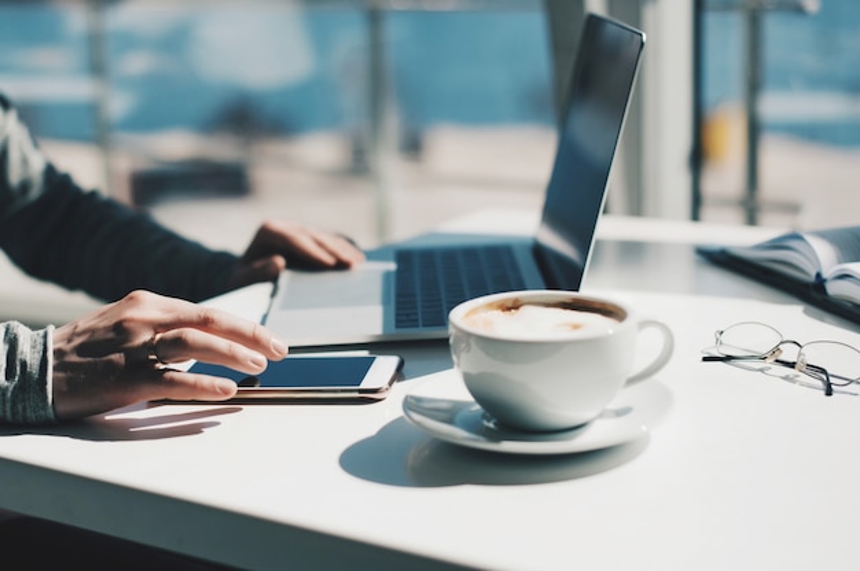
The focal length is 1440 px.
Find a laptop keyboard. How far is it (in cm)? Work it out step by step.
Location: (448, 280)
Edge pixels: (396, 297), (514, 260)
Size in the image = √((514 − 396)² + (297 − 260)²) = 124 px
Real size ≈ 9.7 cm
Distance = focal length × real size ÷ size in the image = 1440 × 9.7 ÷ 124 = 112.6 cm
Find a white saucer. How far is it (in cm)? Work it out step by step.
Location: (568, 441)
Edge pixels: (411, 422), (664, 413)
Size in the image = √((664 − 411)² + (422 − 413)²) = 253 px
Real size ≈ 14.2 cm
Distance = focal length × real size ÷ size in the image = 1440 × 14.2 ÷ 253 = 80.8 cm
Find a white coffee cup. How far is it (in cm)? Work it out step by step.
Location: (547, 356)
Edge pixels: (451, 353), (671, 353)
Size in the image = 671 − 451 = 220 px
Real size ≈ 11.9 cm
Distance = focal length × real size ÷ size in the image = 1440 × 11.9 ÷ 220 = 77.9 cm
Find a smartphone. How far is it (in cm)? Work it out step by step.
Location: (315, 378)
Edge pixels: (188, 369), (397, 375)
Size in the image = √((397 − 188)² + (375 − 369)²) = 209 px
Real size ≈ 13.0 cm
Distance = focal length × real size ÷ size in the image = 1440 × 13.0 ÷ 209 = 89.6 cm
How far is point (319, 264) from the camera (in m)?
1.184
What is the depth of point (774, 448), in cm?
80.6
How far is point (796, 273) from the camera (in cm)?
111.2
